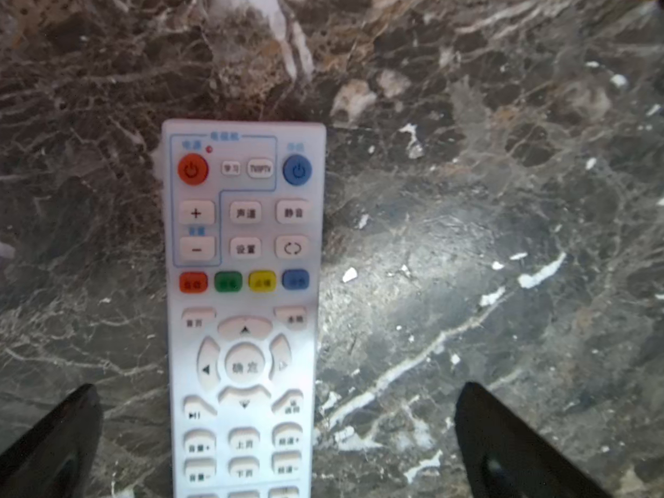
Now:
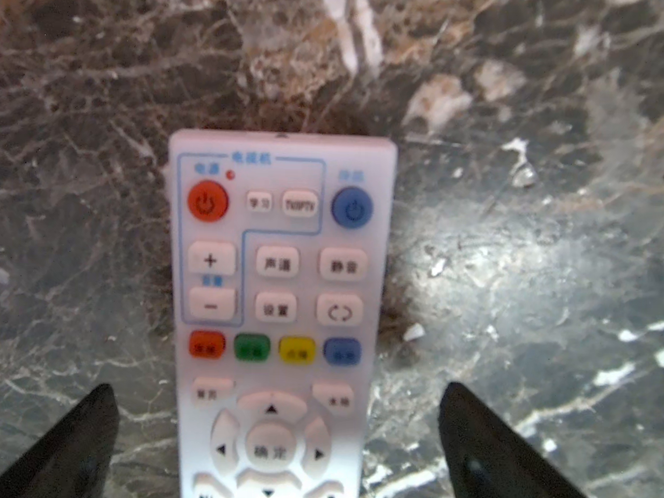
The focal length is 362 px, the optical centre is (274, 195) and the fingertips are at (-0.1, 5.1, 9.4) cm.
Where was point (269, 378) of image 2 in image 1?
[242, 305]
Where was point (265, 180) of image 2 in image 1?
[235, 152]
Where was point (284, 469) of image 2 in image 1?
[256, 382]
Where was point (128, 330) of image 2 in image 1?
[120, 292]
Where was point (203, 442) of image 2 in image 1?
[191, 365]
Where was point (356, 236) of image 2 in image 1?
[301, 190]
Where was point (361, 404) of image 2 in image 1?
[312, 322]
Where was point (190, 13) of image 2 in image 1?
[173, 34]
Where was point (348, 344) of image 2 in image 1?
[300, 273]
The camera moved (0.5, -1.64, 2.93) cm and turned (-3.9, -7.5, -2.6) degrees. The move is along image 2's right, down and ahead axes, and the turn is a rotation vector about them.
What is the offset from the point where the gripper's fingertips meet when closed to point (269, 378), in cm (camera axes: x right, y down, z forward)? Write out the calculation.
In image 1: (242, 305)
Lens distortion: small
With the camera's turn undone = (242, 305) rotated by (3.9, 7.5, 2.6) degrees = (285, 278)
Disparity in y = 278 - 378 = -100 px
Pixels from centre = 278 - 195 = 83 px
Depth = (focal length * move down - pixels from centre * move ahead) / disparity = (362 * (-1.64) - 83 * 2.93) / (-100) = (-593.68 - 243.19) / (-100) = -836.87 / (-100) = 8.4 cm
Right of the camera ≈ -0.1 cm
Down from the camera ≈ 4.0 cm
From the fingertips = (right, down, depth) - fingertips = (-0.1, 4.0, 8.4) - (-0.1, 5.1, 9.4) = (0.0, -1.1, -1.0) cm
Between the fingers? maybe
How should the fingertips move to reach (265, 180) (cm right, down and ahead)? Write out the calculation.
In image 1: (235, 152)
Lens distortion: small
With the camera's turn undone = (235, 152) rotated by (3.9, 7.5, 2.6) degrees = (285, 126)
Disparity in y = 126 - 180 = -54 px
Pixels from centre = 126 - 195 = -69 px
Depth = (focal length * move down - pixels from centre * move ahead) / disparity = (362 * (-1.64) - (-69) * 2.93) / (-54) = (-593.68 - (-202.17)) / (-54) = -391.51 / (-54) = 7.3 cm
Right of the camera = (x - centre x) * depth / focal length = (265 - 274) * 7.3 / 362 = -0.2 cm
Down from the camera = (y - centre y) * depth / focal length = (180 - 195) * 7.3 / 362 = -0.3 cm
From the fingertips = (right, down, depth) - fingertips = (-0.2, -0.3, 7.3) - (-0.1, 5.1, 9.4) = (-0.1, -5.4, -2.1) cm
Between the fingers? no
